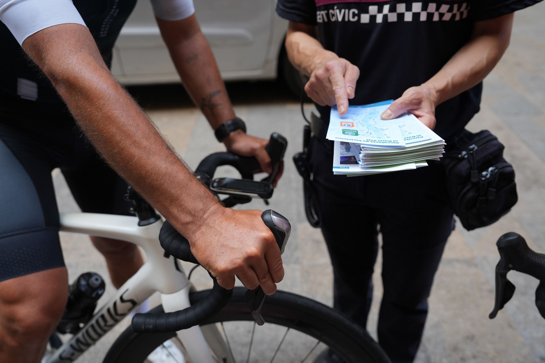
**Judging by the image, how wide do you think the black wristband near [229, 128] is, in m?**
0.022 m

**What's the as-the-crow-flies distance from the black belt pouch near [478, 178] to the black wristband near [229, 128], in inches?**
18.6 in

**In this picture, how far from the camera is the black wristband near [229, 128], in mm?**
1181 mm

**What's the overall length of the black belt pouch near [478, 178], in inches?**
6.5 in

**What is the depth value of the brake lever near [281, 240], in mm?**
794 mm

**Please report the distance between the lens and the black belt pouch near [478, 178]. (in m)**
1.016 m

